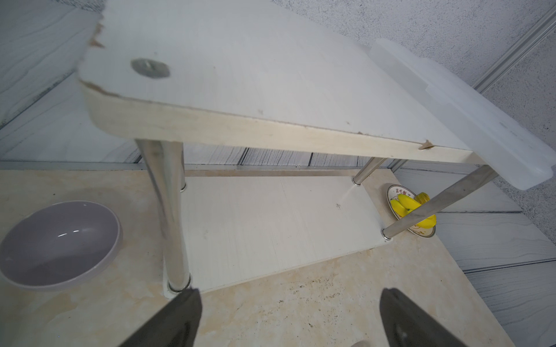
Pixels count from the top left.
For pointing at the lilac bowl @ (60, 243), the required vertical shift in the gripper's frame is down.
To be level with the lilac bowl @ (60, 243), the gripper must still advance 0.151 m.
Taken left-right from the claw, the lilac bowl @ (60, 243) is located 0.323 m left.
